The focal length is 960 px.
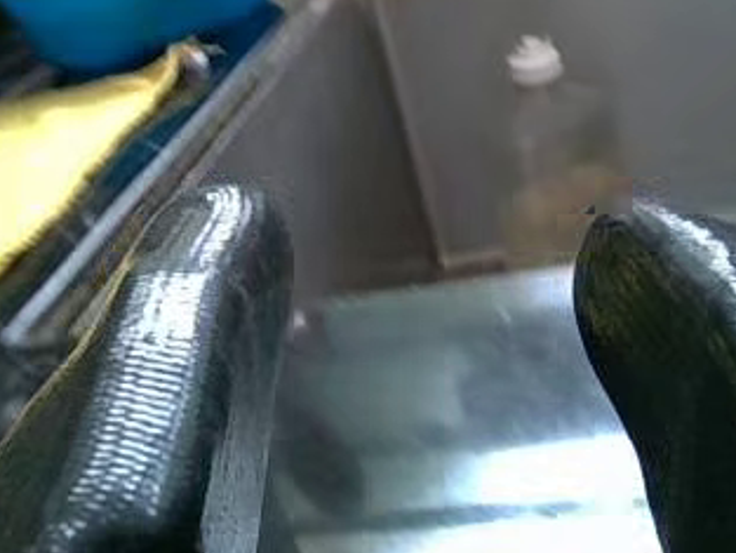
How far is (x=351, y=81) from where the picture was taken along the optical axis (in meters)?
0.52

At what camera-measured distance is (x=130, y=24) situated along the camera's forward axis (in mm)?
448

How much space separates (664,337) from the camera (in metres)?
0.08

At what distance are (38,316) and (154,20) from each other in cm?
24.2

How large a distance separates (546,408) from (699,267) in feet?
0.28

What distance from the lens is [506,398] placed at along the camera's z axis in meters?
0.16

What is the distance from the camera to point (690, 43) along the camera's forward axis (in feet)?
1.83

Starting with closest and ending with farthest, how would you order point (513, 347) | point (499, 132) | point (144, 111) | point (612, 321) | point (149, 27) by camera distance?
point (612, 321) < point (513, 347) < point (144, 111) < point (149, 27) < point (499, 132)

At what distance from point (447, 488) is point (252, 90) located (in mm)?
282

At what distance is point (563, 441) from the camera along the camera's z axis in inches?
5.81

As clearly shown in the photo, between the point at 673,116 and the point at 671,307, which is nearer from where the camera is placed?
the point at 671,307

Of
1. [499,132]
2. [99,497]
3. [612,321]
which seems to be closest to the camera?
[99,497]

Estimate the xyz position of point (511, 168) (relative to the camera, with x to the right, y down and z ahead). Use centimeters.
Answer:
(8.3, -6.3, 54.3)

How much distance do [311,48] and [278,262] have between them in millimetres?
389

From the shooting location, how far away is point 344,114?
1.633ft

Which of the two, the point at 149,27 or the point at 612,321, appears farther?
the point at 149,27

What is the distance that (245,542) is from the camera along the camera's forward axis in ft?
0.25

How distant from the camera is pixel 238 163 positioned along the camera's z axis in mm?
369

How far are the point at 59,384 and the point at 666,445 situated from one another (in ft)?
0.16

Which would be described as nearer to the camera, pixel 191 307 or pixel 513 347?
pixel 191 307

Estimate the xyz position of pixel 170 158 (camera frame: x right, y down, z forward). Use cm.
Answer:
(-7.0, -4.2, 33.6)

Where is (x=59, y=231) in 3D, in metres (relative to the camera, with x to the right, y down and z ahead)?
(-0.097, -0.015, 0.299)
